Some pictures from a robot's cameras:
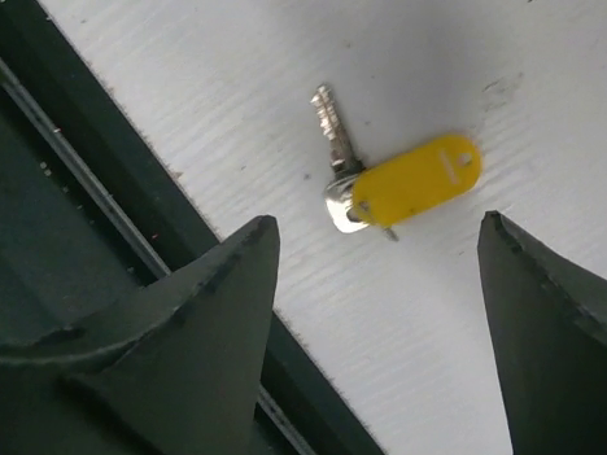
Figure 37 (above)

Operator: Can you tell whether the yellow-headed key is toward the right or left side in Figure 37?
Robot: right
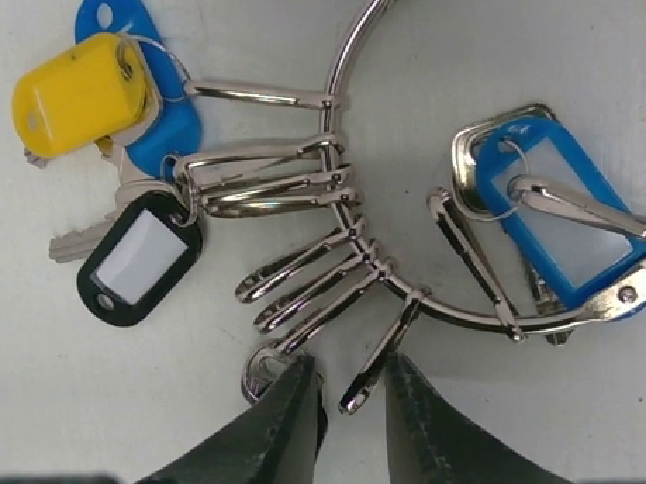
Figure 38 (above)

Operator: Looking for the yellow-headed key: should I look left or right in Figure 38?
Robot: left
